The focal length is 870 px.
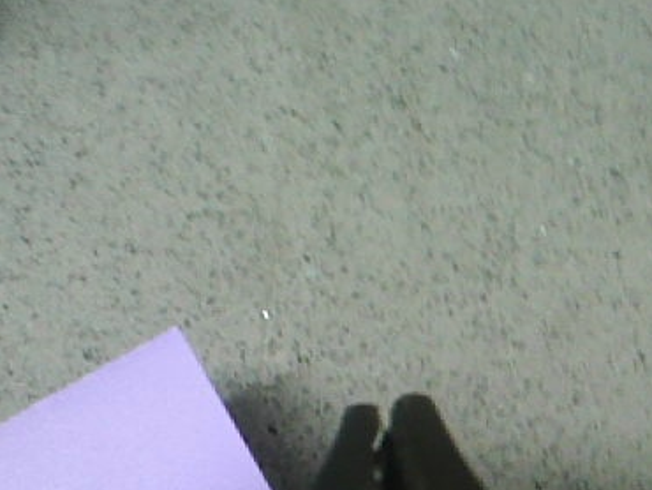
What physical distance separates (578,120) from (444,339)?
10.5 cm

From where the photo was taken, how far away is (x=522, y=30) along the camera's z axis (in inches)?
13.70

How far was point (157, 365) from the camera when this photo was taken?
22.4cm

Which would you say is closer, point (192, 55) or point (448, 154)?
point (448, 154)

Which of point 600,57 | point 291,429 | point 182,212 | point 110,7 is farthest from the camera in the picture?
point 110,7

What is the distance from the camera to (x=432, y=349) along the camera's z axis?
0.28 metres

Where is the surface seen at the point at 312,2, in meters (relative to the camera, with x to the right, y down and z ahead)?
(-0.005, -0.101, 0.361)

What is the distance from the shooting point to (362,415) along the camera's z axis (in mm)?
107

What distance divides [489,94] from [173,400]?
181mm

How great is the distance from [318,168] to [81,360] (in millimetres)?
105

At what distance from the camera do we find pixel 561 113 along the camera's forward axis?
327mm

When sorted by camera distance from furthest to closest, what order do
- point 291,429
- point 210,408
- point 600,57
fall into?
point 600,57, point 291,429, point 210,408

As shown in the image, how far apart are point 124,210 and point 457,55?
0.466ft

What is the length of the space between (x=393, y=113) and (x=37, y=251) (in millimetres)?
138

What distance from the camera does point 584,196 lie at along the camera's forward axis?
309 mm

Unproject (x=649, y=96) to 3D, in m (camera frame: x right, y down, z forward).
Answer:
(0.125, -0.058, 0.329)

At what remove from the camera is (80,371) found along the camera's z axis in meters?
0.29

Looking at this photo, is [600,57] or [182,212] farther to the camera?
[600,57]

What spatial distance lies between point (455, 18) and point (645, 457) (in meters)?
0.19

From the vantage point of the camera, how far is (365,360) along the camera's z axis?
0.932 ft

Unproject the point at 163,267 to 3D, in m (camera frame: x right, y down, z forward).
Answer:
(-0.056, 0.008, 0.305)

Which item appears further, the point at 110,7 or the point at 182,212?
the point at 110,7

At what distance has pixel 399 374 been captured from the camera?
0.922ft
